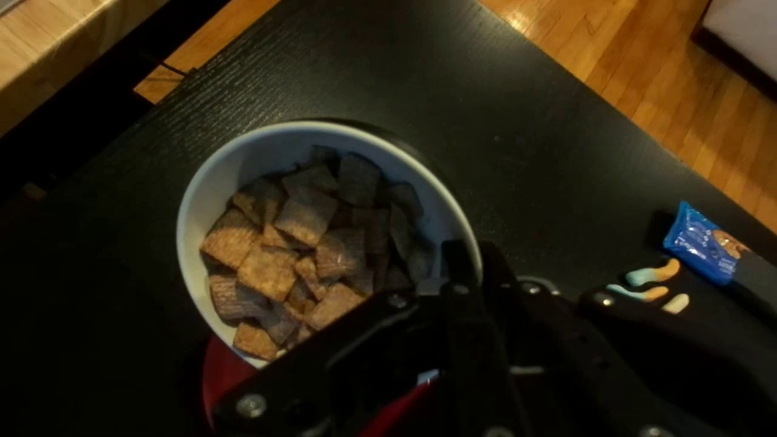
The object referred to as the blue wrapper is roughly 6 cm long.
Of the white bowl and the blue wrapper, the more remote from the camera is the blue wrapper.
